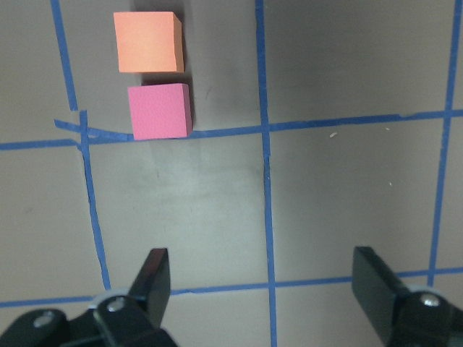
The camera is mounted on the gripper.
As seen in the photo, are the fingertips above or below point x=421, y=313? above
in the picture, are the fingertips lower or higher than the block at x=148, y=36 lower
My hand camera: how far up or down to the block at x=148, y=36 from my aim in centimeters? 13.9 up
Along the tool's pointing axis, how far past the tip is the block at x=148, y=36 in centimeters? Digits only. 23.4
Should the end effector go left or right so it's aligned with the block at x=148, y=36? left
